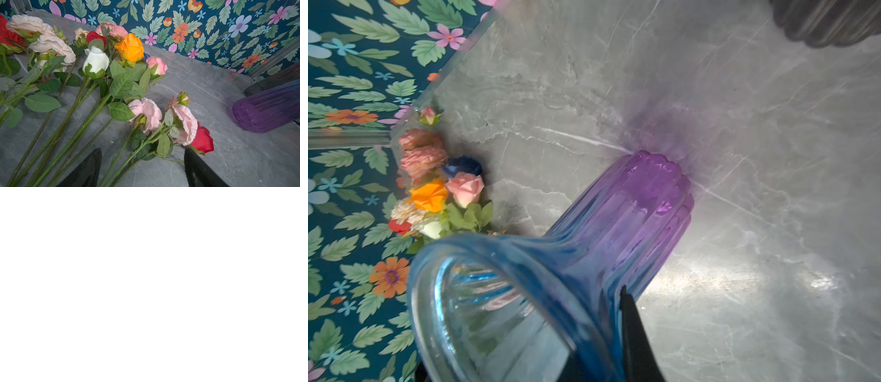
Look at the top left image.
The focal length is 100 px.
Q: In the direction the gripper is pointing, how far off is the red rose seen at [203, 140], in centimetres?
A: 8.6
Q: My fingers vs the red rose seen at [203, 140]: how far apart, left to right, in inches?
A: right 4.7
